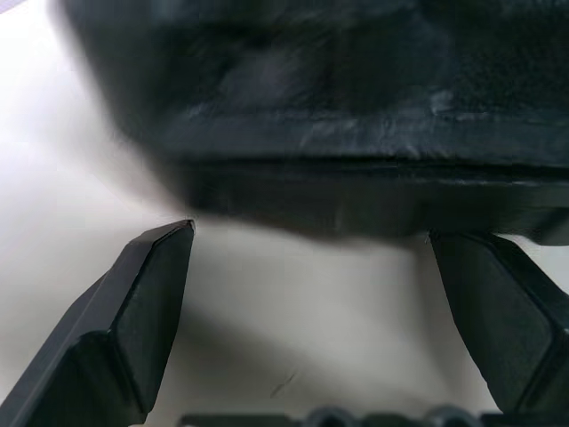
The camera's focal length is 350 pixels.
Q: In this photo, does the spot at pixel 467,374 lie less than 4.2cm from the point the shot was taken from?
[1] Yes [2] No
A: [2]
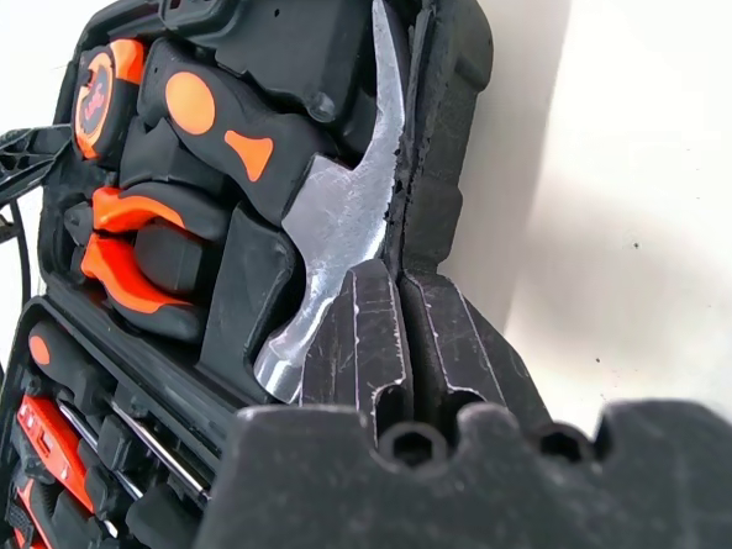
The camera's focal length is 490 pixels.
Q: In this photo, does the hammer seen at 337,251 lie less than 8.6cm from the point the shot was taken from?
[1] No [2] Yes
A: [1]
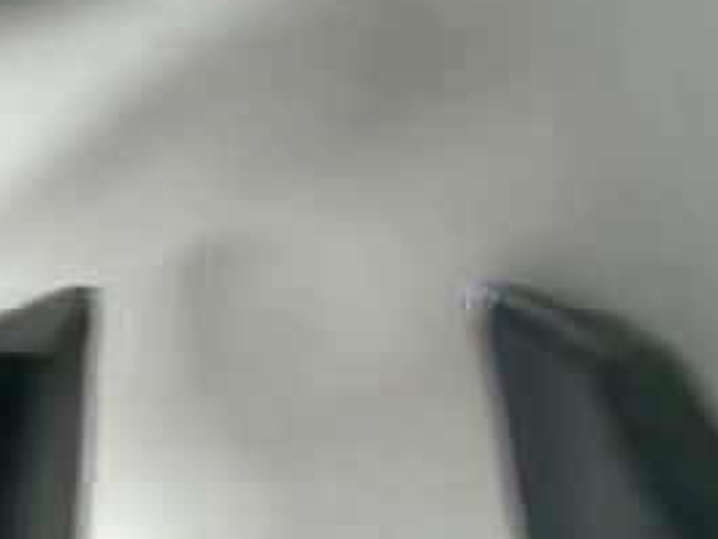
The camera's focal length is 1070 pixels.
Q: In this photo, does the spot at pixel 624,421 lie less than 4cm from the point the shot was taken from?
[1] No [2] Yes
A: [1]
